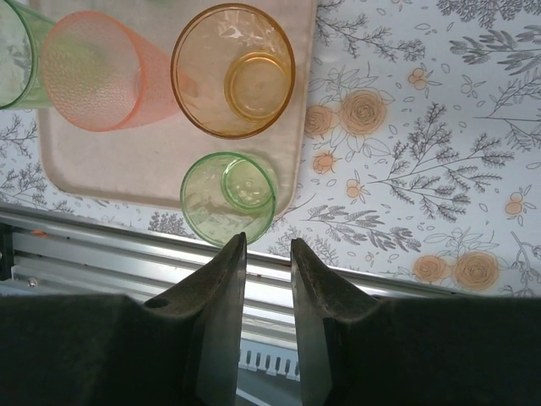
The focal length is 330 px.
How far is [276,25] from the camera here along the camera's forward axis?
20.3 cm

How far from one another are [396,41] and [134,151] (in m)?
0.263

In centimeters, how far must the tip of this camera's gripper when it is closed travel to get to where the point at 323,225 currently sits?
18.0

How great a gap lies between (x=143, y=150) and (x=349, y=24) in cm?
22.5

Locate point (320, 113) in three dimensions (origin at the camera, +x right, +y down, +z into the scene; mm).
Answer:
(44, -79, 299)

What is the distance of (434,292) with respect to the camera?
0.317m

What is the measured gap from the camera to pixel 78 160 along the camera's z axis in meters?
0.348

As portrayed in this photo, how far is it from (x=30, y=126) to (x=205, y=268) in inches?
14.13

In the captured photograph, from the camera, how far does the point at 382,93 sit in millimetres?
287

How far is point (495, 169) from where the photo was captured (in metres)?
0.285

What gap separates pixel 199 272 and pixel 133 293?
31.6 cm

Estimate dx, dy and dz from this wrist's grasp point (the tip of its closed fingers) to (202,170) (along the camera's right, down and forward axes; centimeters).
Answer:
(-5.3, -4.3, 11.0)

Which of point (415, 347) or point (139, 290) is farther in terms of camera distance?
point (139, 290)

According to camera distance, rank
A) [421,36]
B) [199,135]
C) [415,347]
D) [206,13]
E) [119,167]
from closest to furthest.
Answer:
[415,347], [206,13], [421,36], [199,135], [119,167]

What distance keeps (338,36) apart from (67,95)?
21.6cm

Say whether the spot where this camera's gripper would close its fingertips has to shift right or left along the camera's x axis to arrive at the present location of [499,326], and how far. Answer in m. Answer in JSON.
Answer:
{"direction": "right", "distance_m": 0.025}

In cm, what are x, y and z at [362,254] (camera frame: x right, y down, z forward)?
(8.7, 5.1, 32.2)

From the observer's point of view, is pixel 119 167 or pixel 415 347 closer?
pixel 415 347

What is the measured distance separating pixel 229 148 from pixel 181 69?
0.341 feet

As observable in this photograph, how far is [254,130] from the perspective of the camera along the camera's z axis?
22.1cm

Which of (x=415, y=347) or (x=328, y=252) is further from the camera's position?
(x=328, y=252)

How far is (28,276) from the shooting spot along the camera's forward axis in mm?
398

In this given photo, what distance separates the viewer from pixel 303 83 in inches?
11.41

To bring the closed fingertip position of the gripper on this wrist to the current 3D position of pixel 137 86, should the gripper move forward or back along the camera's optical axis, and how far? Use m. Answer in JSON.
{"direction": "forward", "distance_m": 0.068}

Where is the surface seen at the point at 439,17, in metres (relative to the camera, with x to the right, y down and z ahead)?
(0.136, -0.149, 0.267)

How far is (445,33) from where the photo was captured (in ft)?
0.882

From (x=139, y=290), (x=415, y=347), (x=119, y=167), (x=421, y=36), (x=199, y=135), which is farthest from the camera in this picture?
(x=139, y=290)
